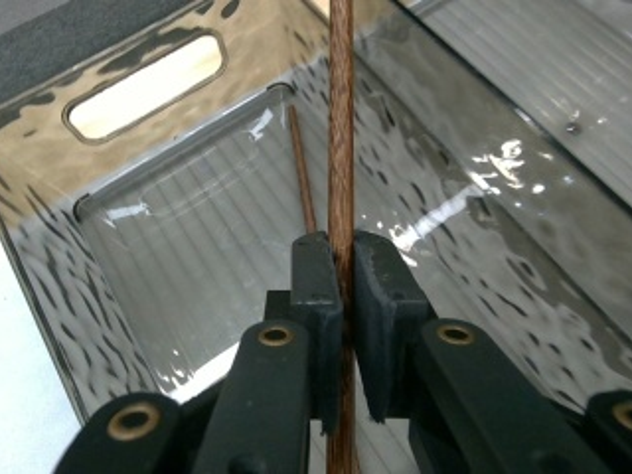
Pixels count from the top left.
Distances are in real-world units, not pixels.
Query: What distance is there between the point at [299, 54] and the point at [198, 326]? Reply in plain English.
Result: Around 15.6 cm, point to point.
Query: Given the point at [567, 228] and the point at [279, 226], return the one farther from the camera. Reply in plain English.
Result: The point at [279, 226], I'd say.
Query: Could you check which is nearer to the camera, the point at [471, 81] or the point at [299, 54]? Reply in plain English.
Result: Pretty sure it's the point at [471, 81].
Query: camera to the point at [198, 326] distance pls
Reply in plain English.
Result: 21.5 cm from the camera.
